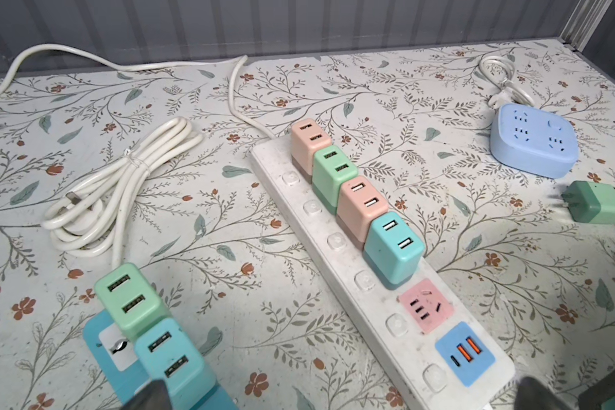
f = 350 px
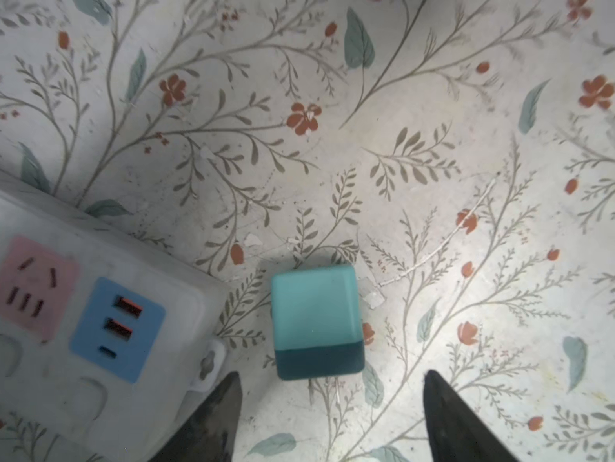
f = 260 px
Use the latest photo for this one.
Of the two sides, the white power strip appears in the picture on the left.
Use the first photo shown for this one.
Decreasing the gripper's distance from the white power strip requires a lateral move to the right.
